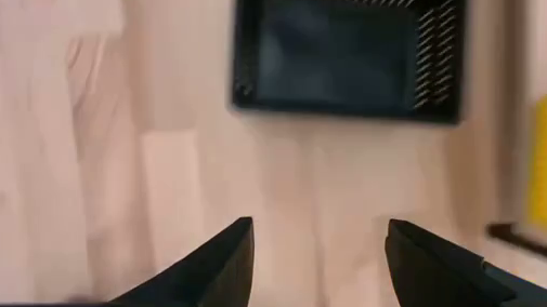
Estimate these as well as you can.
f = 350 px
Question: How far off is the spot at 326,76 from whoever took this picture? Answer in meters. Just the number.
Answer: 0.29

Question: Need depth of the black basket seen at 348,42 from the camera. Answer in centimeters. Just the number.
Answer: 29

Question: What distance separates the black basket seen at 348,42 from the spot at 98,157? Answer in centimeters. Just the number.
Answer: 22

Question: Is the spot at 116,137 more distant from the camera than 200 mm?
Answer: Yes

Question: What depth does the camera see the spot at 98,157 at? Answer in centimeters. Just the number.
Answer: 29

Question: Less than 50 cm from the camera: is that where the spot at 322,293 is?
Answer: Yes

